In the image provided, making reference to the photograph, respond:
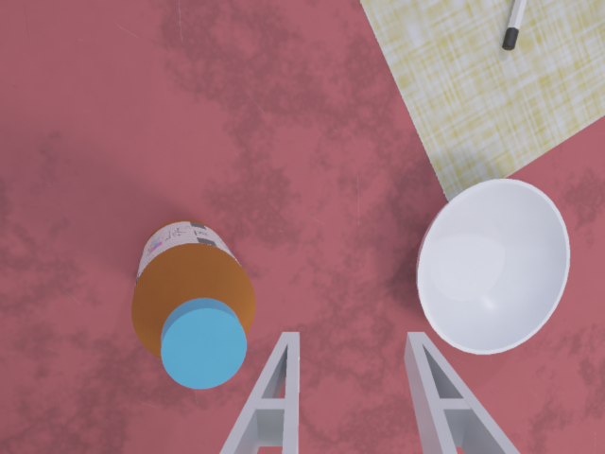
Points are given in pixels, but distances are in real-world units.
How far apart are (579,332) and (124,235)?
0.393m

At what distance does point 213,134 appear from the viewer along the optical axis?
12.41 inches

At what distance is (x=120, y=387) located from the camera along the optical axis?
1.052 feet

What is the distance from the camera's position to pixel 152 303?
0.195m

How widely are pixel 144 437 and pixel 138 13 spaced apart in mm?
279

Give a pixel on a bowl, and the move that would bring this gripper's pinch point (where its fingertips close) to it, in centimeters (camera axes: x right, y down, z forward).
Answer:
[492,266], offset (14.3, 0.5, 28.0)

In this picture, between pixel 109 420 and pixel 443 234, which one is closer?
pixel 109 420

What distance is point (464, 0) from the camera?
1.154ft

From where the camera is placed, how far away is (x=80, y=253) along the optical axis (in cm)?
30.2

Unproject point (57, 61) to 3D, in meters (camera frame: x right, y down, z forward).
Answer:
(-0.146, -0.098, 0.284)

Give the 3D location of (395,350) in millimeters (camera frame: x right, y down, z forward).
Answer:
(74, 97, 377)

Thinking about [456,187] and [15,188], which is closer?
[15,188]

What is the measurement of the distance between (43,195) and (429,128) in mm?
268

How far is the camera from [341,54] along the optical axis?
332 mm

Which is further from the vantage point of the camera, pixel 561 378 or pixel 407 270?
pixel 561 378

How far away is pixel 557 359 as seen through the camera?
1.395 feet

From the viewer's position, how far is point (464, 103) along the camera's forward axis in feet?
1.192

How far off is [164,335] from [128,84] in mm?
190

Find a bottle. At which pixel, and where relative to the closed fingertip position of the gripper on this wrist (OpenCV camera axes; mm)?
(194, 294), offset (-54, 0, 81)
